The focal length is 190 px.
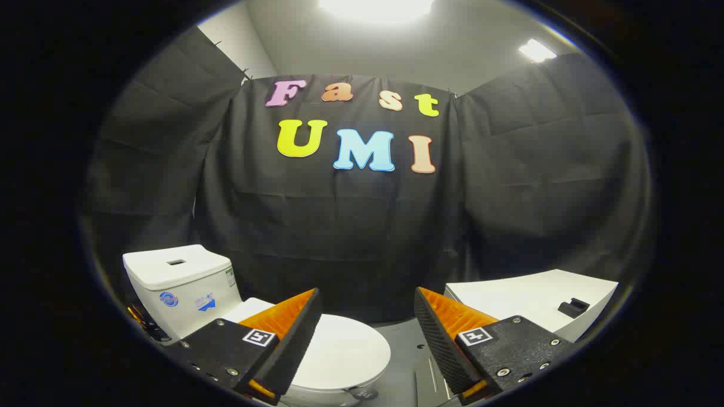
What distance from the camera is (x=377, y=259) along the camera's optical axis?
104.1 centimetres

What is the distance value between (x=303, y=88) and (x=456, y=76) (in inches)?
70.12

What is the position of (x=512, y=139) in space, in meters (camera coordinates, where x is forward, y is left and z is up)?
(0.811, -0.852, 0.434)

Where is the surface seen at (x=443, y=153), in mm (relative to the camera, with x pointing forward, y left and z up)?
(1187, -538, 391)

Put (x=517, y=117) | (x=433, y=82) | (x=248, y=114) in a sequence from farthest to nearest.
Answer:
(x=433, y=82)
(x=248, y=114)
(x=517, y=117)

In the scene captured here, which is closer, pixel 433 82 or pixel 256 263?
pixel 256 263

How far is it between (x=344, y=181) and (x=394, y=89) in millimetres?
954

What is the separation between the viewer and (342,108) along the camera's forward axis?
1.155 metres

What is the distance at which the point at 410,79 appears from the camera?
160.5cm

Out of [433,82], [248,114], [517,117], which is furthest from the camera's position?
[433,82]

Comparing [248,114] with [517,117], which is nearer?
[517,117]

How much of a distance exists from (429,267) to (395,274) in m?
0.230

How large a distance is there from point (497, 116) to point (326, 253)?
1429 mm

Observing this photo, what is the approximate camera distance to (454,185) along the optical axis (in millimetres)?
1120

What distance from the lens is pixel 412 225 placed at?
1094 millimetres

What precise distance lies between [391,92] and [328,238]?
1258 mm

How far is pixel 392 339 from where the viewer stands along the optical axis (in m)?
0.816

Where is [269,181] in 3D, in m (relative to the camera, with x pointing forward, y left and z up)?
(1.016, 0.530, 0.148)

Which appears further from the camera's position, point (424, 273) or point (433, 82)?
point (433, 82)

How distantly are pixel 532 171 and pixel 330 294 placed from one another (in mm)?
1328

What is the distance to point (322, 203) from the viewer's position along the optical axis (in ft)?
3.401

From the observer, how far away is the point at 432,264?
1094mm

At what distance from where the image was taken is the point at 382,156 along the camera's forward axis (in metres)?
1.121
